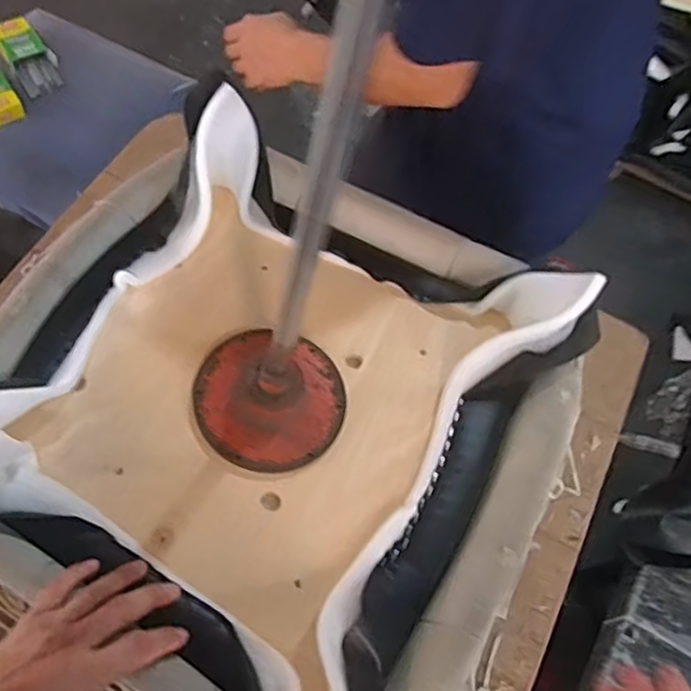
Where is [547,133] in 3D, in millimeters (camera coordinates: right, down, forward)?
(203, -218, 737)

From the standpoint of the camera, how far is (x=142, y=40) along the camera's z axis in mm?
2426

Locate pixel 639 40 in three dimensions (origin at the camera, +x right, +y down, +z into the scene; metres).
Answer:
(0.283, -0.299, 0.722)

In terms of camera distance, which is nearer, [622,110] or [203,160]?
[203,160]

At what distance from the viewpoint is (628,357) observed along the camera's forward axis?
0.785 m

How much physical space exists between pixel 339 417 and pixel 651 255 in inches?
66.70

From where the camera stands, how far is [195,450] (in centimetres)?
59.8

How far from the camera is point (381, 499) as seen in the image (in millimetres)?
607

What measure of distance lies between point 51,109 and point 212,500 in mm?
975

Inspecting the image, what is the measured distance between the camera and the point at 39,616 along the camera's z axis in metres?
0.477

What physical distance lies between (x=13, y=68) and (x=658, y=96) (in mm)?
1762

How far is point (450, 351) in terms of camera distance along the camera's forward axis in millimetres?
703

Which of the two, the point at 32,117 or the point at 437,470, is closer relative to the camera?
the point at 437,470

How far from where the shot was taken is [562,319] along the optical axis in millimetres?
654

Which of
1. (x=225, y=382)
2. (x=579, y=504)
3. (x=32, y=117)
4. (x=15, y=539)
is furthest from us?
(x=32, y=117)

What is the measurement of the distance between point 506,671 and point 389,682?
0.436 ft

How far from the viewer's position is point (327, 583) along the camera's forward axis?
567 mm

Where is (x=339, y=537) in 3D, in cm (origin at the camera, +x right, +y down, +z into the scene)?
(-0.7, 17.2, 58.7)

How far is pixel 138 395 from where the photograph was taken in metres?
0.609

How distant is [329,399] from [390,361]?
8.6 cm

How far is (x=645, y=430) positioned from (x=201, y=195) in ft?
2.796

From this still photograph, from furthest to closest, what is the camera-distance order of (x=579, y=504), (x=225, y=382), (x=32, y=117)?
(x=32, y=117) > (x=579, y=504) > (x=225, y=382)

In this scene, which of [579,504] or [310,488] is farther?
[579,504]
